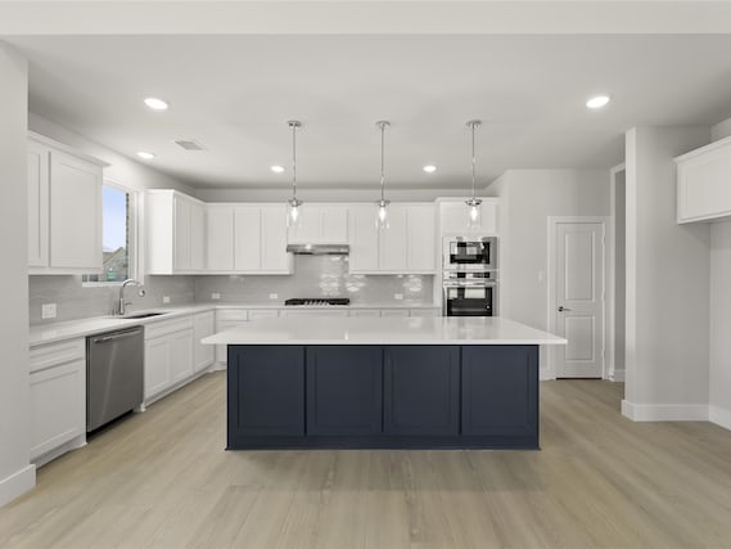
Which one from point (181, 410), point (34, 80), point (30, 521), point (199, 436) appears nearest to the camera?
point (30, 521)

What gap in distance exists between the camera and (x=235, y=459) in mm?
3017

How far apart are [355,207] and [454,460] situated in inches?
155

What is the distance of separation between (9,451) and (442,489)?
101 inches

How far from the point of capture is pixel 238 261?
606 cm

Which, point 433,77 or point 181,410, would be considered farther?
point 181,410

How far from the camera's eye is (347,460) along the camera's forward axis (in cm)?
296

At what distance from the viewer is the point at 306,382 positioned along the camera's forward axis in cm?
314

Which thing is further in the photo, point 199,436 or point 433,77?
point 199,436

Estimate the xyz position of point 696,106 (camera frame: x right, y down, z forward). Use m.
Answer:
(2.60, -1.32, 3.15)

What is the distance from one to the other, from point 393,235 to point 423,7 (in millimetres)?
3796

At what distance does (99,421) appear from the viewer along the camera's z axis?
3449 mm

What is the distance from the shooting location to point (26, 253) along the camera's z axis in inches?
103

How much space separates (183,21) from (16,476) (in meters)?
2.81

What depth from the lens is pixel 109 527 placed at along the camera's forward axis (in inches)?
88.0

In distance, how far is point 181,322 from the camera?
489cm

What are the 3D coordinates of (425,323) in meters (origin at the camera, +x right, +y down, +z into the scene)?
(0.55, 0.44, 3.72)

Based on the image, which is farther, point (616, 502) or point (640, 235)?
point (640, 235)

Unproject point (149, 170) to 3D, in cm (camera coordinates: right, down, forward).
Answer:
(-267, -129, 524)

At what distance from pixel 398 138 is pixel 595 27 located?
6.52 feet

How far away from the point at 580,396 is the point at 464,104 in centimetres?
330

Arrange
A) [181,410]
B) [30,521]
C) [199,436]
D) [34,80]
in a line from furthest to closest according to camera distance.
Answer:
[181,410]
[199,436]
[34,80]
[30,521]

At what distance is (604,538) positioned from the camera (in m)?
2.06
